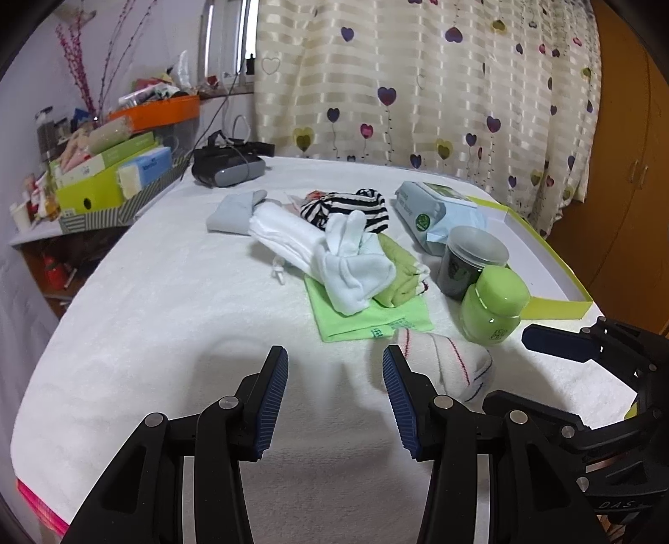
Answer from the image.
Of the pair the surface at (446, 161) and the surface at (135, 142), the one farther out is the surface at (446, 161).
From the lens, the surface at (422, 351) is about 15.0 centimeters away.
In this image, the depth of the surface at (241, 114) is roughly 70.2 centimeters.
Of the pair the surface at (186, 216) and the surface at (437, 361), the one farther out is the surface at (186, 216).
Along the camera's viewing axis, the surface at (319, 252) is 21.2 centimeters out.
The surface at (135, 142) lies at a distance from the surface at (437, 361) of about 69.3 centimeters.
The distance of the surface at (446, 161) from the surface at (319, 252) is about 80.8 centimeters.
